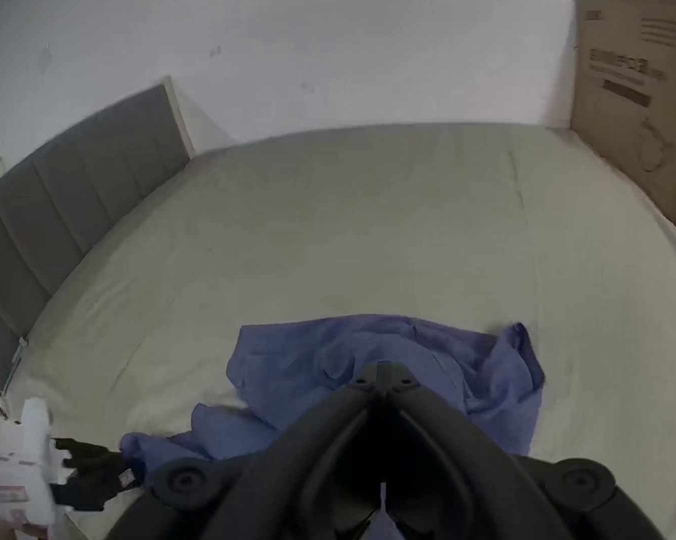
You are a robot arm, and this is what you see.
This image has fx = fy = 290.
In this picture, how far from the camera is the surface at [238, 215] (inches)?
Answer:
22.1 in
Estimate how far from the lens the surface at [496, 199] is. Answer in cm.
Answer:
43.2 cm
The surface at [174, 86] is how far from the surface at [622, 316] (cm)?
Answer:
146.6 cm
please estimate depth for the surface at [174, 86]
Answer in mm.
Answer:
894 mm
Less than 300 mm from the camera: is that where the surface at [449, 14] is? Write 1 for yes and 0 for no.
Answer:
0
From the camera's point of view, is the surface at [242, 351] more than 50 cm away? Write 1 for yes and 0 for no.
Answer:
0
